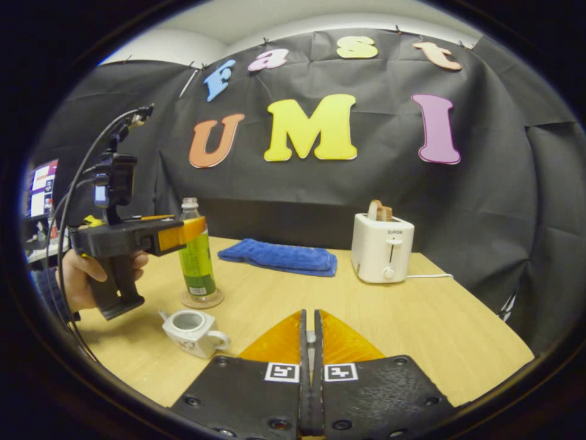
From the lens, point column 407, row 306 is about 30.4 centimetres away.
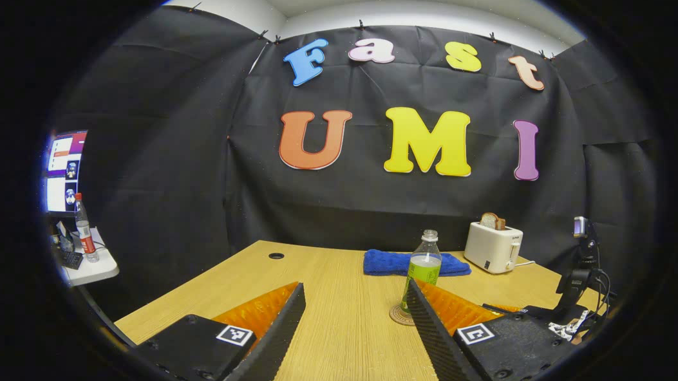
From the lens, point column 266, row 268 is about 51.9 centimetres away.
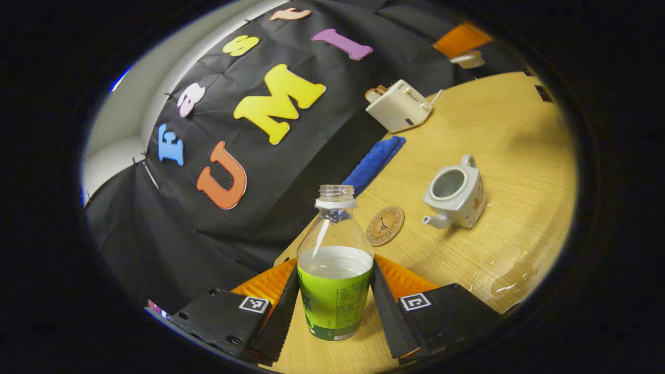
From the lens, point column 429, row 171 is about 26.8 centimetres away.
